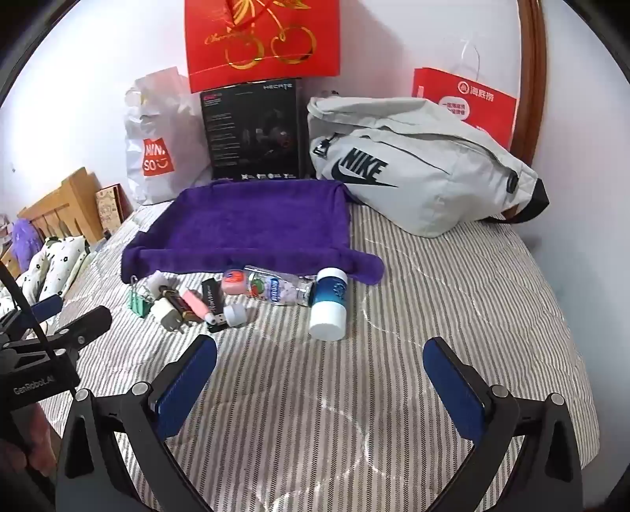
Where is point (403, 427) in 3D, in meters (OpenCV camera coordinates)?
(0.073, 0.140, 0.170)

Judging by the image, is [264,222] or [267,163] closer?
[264,222]

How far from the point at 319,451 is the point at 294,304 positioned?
0.16m

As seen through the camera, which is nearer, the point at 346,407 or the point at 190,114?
the point at 346,407

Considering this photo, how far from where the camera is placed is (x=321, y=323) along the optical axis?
0.732 feet

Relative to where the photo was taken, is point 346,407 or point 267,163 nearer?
point 346,407

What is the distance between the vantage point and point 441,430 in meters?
0.16

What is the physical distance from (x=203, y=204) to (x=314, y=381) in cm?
39.4

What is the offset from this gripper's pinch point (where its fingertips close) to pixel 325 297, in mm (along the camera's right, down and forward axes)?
(4, -6, 112)

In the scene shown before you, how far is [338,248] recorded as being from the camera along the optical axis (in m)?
0.28

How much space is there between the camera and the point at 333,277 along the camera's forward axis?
26.2 centimetres

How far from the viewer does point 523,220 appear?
0.35 meters

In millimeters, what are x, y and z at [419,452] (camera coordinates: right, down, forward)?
(86, 160, 151)

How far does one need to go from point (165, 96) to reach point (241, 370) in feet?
1.69

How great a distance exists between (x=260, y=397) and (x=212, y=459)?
0.08 metres

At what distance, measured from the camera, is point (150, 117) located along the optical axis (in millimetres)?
313

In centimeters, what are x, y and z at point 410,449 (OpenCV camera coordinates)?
(7.8, 15.6, 15.4)

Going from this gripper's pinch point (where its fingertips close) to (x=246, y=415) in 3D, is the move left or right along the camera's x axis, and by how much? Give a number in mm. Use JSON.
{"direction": "left", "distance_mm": 67}

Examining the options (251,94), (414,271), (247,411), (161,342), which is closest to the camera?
(247,411)

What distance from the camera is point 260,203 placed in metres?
0.43

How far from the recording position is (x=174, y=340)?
0.23 meters

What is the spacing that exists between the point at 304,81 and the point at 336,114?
0.14 meters

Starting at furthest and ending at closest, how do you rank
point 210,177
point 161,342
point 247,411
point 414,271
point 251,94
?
point 210,177 → point 251,94 → point 414,271 → point 161,342 → point 247,411

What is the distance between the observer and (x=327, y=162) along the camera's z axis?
435mm

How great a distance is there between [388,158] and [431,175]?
0.08 m

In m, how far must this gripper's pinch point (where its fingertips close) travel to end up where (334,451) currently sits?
0.12

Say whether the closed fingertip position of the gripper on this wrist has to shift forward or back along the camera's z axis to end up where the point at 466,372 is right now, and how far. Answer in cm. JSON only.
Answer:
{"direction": "back", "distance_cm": 5.7}
